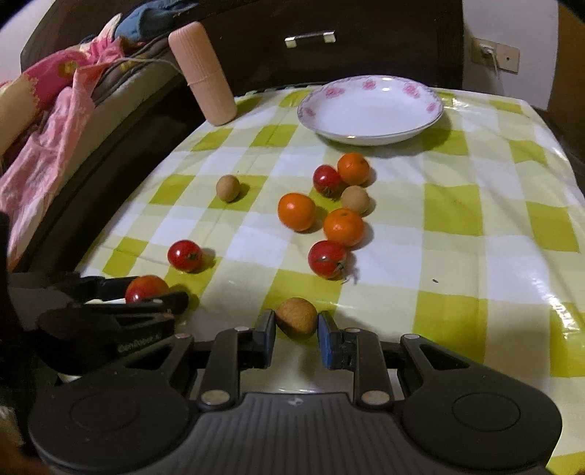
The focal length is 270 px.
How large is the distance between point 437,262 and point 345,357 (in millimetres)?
134

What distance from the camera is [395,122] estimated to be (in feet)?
0.983

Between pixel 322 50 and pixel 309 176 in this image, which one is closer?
pixel 309 176

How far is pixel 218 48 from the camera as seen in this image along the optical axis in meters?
0.429

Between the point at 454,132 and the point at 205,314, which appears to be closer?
the point at 205,314

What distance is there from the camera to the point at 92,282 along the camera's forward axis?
0.192 meters

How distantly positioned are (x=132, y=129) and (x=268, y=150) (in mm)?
286

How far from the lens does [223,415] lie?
0.165 ft

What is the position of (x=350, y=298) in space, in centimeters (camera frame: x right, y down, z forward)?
(4.1, 3.2, 19.5)

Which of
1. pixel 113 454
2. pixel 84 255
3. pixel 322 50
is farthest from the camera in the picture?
pixel 322 50

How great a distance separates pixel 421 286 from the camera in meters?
0.185

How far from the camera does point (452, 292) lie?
0.571ft

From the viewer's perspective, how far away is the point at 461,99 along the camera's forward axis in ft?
0.964

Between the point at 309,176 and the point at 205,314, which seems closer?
the point at 205,314

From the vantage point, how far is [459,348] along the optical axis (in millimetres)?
150

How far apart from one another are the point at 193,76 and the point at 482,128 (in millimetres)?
421

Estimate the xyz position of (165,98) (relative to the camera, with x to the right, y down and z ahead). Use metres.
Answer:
(-0.269, -0.328, 0.457)

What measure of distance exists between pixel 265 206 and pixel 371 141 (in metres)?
0.129

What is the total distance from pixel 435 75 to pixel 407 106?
6.68 inches

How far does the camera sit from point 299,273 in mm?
219

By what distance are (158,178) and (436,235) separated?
0.378 meters

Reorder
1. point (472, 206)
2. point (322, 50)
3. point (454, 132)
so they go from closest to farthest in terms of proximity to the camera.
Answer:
point (472, 206) → point (454, 132) → point (322, 50)

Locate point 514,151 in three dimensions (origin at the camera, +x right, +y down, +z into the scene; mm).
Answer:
(257, -120, 223)
